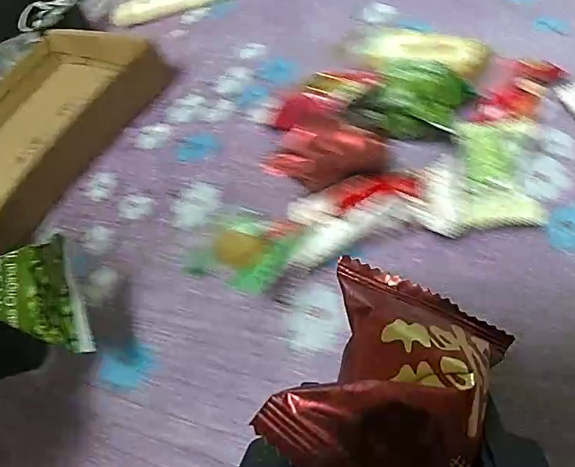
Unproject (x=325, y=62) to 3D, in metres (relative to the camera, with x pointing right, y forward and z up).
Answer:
(0.020, 0.280, 0.104)

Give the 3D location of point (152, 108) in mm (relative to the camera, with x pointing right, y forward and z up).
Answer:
(-92, 306, 83)

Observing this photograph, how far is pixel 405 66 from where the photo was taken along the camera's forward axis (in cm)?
20.8

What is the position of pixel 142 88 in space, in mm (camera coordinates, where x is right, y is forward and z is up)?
(-97, 295, 94)

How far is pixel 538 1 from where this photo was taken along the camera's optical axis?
0.874ft

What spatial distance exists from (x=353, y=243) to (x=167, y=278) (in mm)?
86

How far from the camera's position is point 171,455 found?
0.162 meters

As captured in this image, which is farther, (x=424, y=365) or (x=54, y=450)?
(x=54, y=450)

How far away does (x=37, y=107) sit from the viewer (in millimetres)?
378

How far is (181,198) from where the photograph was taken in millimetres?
243

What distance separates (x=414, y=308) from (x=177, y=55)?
0.309 m

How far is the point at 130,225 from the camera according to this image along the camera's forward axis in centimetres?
24.4

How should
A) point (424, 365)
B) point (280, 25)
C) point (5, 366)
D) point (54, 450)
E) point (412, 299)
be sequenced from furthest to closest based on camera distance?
point (280, 25) → point (54, 450) → point (5, 366) → point (412, 299) → point (424, 365)

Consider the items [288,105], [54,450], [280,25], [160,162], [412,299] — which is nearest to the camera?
[412,299]

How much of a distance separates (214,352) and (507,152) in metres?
0.139

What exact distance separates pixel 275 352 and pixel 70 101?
0.295 meters

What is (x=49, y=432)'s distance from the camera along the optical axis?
0.611ft

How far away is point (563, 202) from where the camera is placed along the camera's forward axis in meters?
0.170

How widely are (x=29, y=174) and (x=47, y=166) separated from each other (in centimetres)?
1.3

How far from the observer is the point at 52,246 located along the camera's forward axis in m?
0.180

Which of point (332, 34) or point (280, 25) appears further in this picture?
point (280, 25)

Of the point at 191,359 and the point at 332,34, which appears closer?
the point at 191,359

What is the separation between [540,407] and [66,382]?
0.196 m
